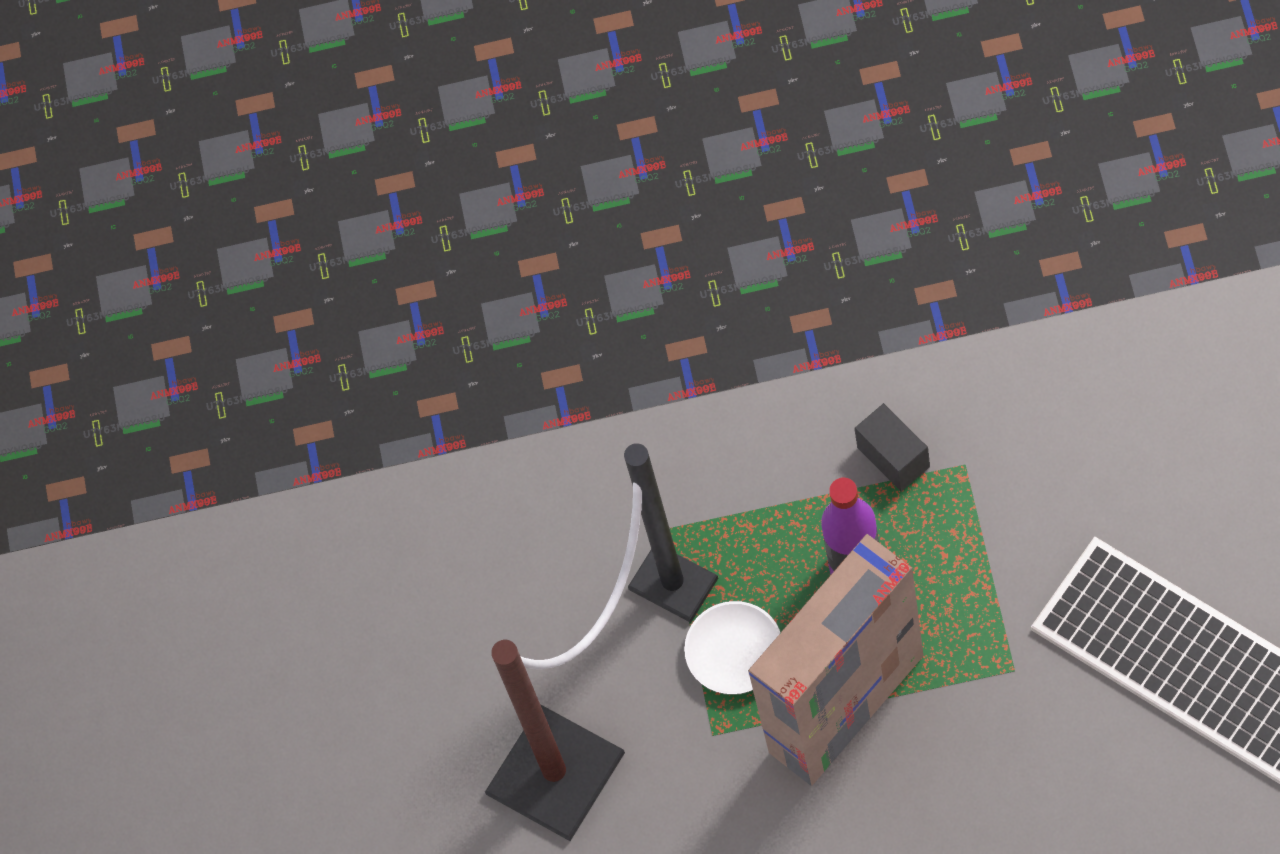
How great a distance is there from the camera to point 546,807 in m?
4.33

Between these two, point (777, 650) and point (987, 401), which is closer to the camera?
point (777, 650)

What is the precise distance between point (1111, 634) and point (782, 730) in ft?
1.33

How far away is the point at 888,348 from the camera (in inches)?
213.42

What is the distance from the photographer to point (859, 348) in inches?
213.61

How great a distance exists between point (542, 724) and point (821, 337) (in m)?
1.38

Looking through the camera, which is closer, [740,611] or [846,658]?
[846,658]

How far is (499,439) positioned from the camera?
17.821 ft

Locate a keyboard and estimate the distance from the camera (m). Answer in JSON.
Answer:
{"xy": [1170, 652], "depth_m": 4.322}

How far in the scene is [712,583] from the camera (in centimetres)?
441.8

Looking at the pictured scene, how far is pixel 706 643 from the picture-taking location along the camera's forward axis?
4398 millimetres

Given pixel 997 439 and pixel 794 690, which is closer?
pixel 794 690

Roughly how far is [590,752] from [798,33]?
1.61 m

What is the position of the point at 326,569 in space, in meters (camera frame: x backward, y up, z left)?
(-4.491, -0.164, 0.361)

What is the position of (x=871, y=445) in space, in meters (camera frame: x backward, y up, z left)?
(-4.412, -0.021, -0.262)

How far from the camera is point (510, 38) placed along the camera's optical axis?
5.68 metres

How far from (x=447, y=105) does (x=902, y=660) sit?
1625 mm

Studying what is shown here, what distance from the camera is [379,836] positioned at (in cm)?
435.8
